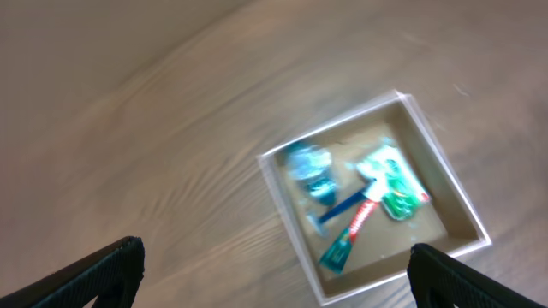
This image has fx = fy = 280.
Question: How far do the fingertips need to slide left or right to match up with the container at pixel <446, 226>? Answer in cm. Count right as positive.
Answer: 22.7

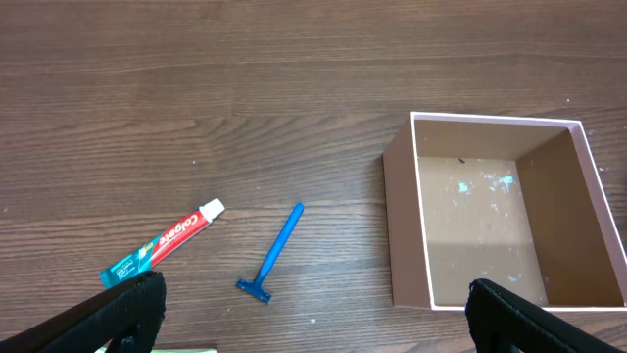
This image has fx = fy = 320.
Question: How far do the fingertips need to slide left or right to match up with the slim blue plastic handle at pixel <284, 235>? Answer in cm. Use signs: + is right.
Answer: -3.4

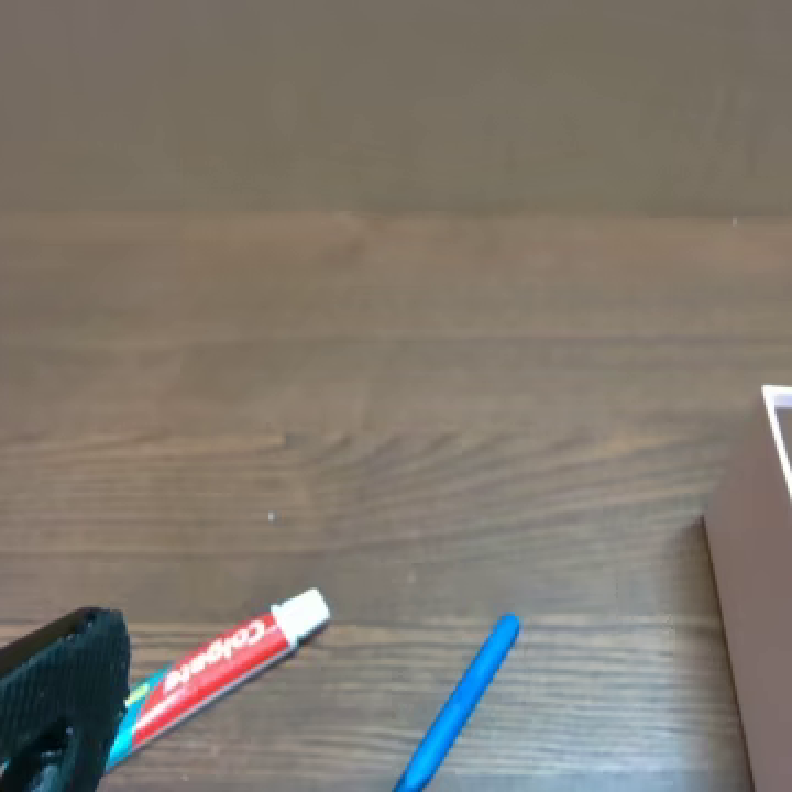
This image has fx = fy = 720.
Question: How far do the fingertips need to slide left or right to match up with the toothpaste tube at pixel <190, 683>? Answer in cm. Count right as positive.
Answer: -12.0

